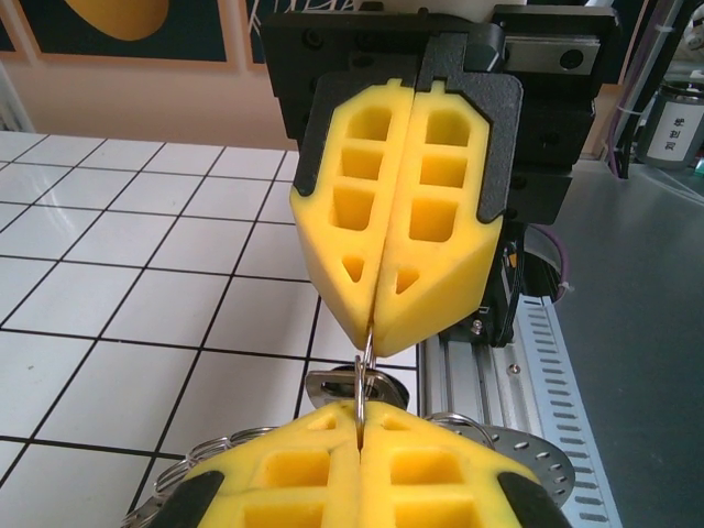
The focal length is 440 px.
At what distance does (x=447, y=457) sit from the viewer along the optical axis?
0.070 m

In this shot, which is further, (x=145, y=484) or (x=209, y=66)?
(x=209, y=66)

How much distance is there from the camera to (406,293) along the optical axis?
0.311ft

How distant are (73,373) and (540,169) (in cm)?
40.4

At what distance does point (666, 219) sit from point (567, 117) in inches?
22.22

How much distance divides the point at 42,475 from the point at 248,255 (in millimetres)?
270

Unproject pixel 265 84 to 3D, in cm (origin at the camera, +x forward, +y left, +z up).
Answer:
(69.0, 13.4, 29.0)

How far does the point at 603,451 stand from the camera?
1.102 ft

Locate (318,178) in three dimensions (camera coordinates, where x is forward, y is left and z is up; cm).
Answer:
(10.6, 0.8, 2.1)

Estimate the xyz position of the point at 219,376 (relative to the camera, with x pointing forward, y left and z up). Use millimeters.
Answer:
(379, 114, -96)

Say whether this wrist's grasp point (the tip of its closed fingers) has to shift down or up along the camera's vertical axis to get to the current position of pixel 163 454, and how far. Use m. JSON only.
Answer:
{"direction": "down", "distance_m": 0.108}

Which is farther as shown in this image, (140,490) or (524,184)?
(140,490)

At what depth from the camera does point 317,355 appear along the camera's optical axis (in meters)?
0.398

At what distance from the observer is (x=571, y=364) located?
396mm

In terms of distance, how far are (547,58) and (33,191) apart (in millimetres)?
676

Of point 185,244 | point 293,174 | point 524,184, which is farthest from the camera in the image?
point 293,174

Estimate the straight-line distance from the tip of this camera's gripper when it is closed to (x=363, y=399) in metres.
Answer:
0.010

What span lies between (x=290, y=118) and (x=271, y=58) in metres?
0.022

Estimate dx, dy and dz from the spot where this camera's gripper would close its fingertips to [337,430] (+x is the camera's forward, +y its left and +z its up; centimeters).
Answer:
(-1.7, 0.4, 0.5)

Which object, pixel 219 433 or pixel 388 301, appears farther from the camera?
pixel 219 433

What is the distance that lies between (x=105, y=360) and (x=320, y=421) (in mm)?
378

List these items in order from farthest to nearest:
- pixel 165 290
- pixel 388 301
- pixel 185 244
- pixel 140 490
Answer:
pixel 185 244, pixel 165 290, pixel 140 490, pixel 388 301

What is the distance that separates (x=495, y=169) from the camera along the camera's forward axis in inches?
3.94

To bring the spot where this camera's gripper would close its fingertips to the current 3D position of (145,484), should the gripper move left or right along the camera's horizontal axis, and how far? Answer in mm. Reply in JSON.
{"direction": "left", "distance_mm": 149}

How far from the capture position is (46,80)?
0.725 m

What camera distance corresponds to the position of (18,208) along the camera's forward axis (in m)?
0.557

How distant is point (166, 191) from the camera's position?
594 mm
